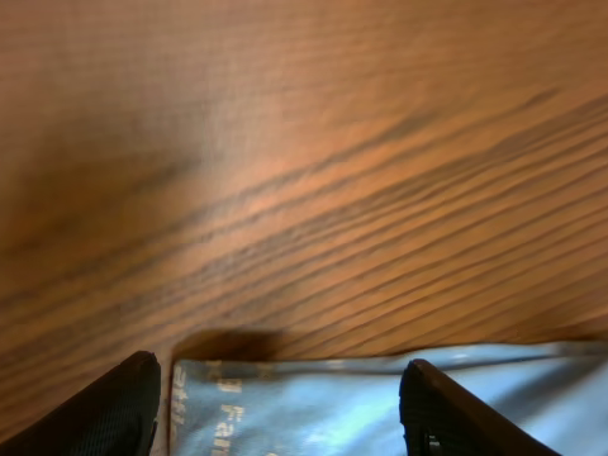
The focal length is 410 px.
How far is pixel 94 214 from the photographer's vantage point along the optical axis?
0.145 metres

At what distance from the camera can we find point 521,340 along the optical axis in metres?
0.215

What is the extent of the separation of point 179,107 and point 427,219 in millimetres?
117

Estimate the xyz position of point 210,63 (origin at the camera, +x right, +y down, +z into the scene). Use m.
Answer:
(-0.035, -0.061, 0.152)

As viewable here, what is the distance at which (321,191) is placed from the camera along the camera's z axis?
171 millimetres

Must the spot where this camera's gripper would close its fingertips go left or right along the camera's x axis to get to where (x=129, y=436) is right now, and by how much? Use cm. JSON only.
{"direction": "left", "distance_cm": 2.9}

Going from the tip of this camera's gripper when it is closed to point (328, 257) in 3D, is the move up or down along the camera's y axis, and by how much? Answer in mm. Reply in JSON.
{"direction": "up", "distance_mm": 21}

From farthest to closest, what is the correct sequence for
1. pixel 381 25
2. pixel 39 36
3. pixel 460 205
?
pixel 460 205 > pixel 381 25 > pixel 39 36

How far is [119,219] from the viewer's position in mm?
147

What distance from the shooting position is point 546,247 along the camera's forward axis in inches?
8.40

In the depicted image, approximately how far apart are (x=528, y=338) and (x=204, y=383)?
0.540 feet

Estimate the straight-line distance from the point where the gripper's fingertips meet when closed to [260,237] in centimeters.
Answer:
7.7

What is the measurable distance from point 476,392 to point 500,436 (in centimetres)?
16.3

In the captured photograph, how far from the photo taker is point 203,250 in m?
0.158

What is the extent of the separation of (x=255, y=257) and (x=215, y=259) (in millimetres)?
16

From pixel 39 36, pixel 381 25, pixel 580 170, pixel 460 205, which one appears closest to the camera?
pixel 39 36

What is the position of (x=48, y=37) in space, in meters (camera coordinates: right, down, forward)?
(-0.087, -0.065, 0.134)

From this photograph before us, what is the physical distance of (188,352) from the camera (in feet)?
0.527

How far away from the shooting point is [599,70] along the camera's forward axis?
0.212 m

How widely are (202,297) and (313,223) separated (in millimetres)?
54

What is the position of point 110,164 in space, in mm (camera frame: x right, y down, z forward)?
(-70, -23, 145)

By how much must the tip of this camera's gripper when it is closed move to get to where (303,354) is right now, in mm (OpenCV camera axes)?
(5, 20, 82)

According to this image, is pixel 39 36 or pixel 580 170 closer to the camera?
pixel 39 36

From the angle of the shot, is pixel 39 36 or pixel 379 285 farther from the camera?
pixel 379 285

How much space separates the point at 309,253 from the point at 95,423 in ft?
0.383

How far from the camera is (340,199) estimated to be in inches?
6.87

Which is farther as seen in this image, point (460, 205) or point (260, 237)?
point (460, 205)
